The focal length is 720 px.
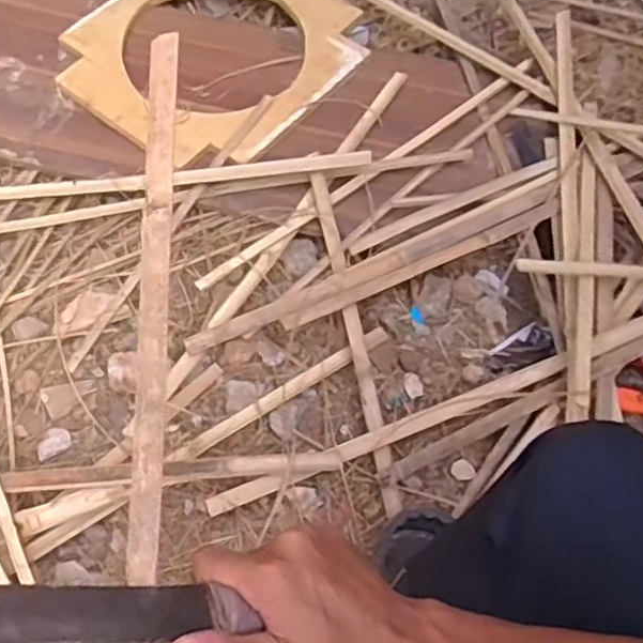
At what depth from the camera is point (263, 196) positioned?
113.4 cm

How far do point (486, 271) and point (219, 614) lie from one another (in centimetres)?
87.2

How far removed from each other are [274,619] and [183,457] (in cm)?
58.6

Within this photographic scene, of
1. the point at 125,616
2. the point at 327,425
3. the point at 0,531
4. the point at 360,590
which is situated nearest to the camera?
the point at 125,616

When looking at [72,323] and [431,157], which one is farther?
[431,157]

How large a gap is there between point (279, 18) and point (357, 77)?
0.807ft

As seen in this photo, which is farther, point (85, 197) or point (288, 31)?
point (288, 31)

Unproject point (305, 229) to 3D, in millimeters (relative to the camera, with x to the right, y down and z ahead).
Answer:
(-29, -143, 1139)

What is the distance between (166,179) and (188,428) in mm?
596

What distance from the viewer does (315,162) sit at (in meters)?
1.110

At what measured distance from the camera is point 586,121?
3.922 feet

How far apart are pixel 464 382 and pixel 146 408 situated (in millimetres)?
742

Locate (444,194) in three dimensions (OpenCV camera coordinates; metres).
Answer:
(0.186, -0.197, 1.165)

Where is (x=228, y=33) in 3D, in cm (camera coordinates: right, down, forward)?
(-16.7, -50.2, 127.0)

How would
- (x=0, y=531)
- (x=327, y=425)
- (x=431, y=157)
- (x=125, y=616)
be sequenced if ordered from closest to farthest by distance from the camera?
(x=125, y=616)
(x=0, y=531)
(x=327, y=425)
(x=431, y=157)

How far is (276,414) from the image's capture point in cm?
102.2

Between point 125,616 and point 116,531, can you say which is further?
point 116,531

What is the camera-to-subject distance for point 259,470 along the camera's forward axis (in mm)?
940

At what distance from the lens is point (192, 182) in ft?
3.678

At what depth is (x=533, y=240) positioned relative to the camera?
111.7 centimetres

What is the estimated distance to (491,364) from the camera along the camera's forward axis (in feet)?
3.671

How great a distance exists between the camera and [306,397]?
105.7 centimetres

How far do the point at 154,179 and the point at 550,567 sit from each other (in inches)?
15.01
